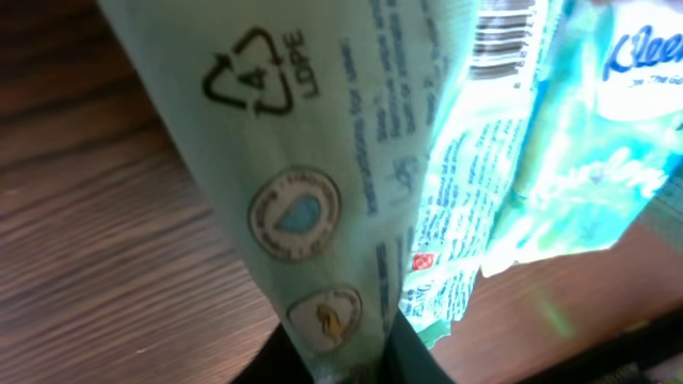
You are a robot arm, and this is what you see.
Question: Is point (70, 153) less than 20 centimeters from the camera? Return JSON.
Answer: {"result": true}

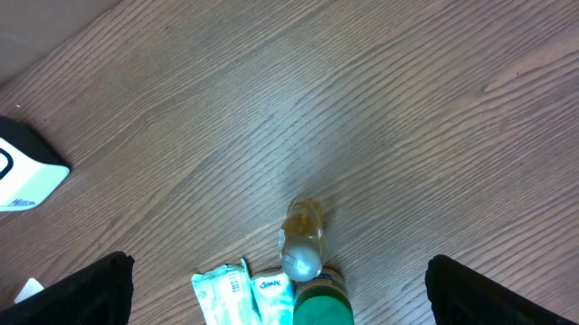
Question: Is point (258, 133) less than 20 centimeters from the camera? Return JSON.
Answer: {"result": false}

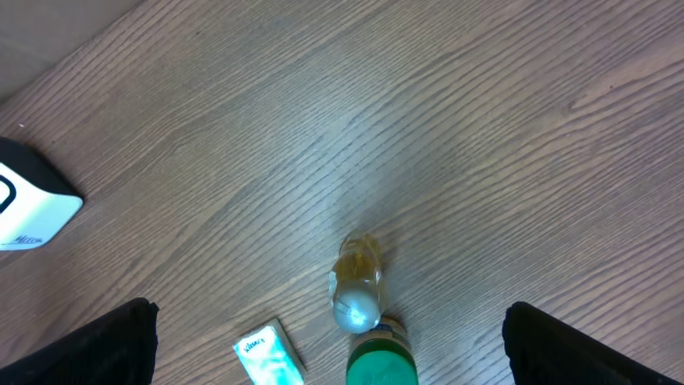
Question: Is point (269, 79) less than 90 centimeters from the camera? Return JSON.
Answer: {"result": true}

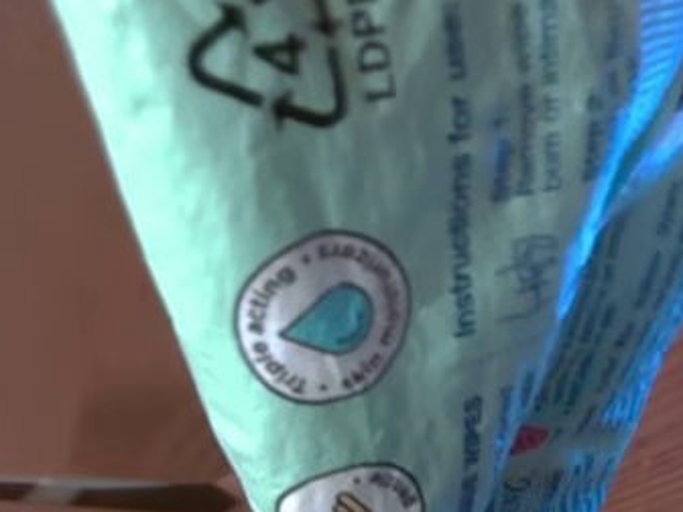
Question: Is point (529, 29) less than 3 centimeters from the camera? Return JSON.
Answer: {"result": false}

